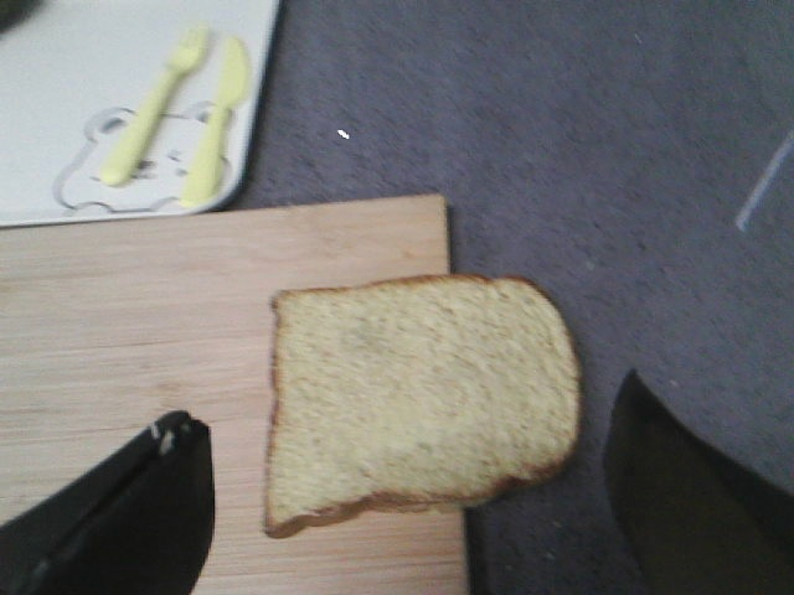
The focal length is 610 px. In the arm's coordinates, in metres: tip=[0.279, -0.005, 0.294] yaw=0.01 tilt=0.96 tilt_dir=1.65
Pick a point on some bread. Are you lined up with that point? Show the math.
Bread: at (426, 389)
Where the gripper would land if lowered vertically: (451, 587)
Error right in the picture ~ -0.005 m
Error up in the picture ~ 0.079 m
Picture right, in the arm's axes = (cos(yaw), sin(yaw)) = (cos(0.01), sin(0.01)) = (1.000, 0.010)
Picture up, in the arm's axes = (-sin(yaw), cos(yaw)) = (-0.010, 1.000)
Move = error right * picture right + error up * picture up = -0.005 * (1.000, 0.010) + 0.079 * (-0.010, 1.000) = (-0.006, 0.079) m
New position = tip + move = (0.279, -0.005) + (-0.006, 0.079) = (0.273, 0.074) m
Length of the move = sqrt((-0.006)**2 + 0.079**2) = 0.079 m
Lined up (within 0.02 m)? 0.079 >= 0.02, so no
